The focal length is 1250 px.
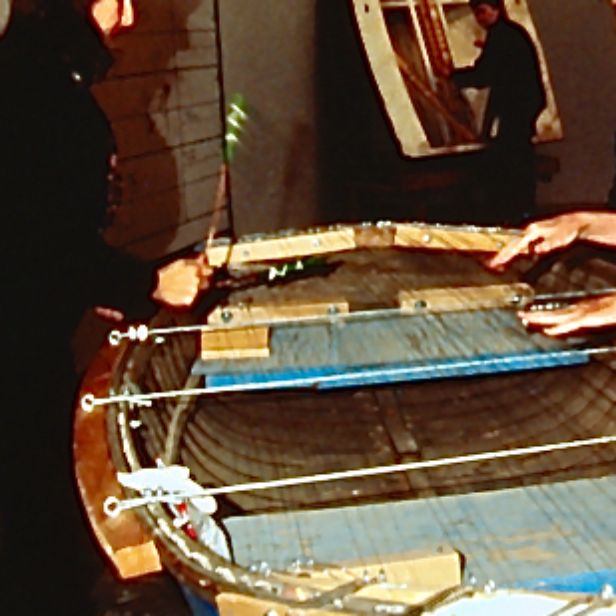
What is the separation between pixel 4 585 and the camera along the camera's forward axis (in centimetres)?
207

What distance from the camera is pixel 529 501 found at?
1.93 meters

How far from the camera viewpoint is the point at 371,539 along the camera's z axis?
177cm

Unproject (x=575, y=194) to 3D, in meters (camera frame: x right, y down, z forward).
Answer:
(1.68, -0.72, 7.79)

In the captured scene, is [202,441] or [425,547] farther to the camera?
[202,441]

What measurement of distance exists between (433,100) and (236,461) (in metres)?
4.76

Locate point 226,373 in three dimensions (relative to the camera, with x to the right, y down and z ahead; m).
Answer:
(-0.17, 0.13, 2.56)

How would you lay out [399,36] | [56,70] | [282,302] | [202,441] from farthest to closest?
[399,36] > [282,302] > [202,441] > [56,70]

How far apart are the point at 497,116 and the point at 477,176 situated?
47 centimetres

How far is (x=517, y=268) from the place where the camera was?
3504 millimetres

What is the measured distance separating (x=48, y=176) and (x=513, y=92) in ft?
15.0

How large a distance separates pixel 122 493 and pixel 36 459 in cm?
38

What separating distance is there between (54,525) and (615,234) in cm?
132

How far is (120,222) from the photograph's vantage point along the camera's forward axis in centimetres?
485

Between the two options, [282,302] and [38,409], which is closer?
[38,409]

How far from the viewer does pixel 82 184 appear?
2.04 meters

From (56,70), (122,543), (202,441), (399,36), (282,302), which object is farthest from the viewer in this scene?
(399,36)

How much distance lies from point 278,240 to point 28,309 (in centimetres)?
167

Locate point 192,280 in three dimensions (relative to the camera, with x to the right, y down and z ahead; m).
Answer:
(-0.22, -0.05, 2.39)

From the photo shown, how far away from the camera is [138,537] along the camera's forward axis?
1.63 meters

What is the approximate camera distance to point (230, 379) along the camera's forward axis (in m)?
2.53

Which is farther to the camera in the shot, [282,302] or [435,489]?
[282,302]

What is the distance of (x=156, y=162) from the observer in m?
5.17
